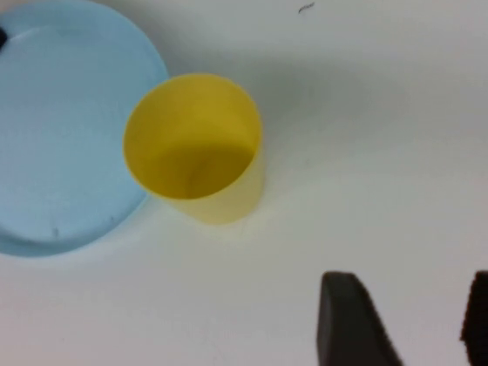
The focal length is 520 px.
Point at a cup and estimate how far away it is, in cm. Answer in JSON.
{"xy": [193, 134], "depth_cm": 34.2}
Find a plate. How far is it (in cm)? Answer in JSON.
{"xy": [44, 122], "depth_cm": 40.6}
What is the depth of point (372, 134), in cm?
34.9
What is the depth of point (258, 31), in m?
0.398
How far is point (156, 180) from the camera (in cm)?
31.6
